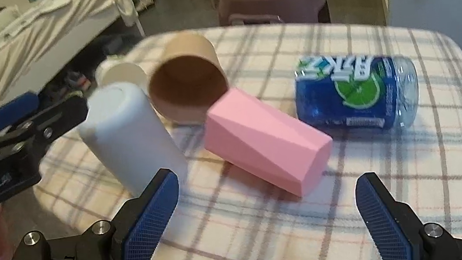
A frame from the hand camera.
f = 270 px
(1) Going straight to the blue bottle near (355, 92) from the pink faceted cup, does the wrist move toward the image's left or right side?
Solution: right
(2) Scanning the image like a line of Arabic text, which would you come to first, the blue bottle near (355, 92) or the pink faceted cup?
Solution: the blue bottle
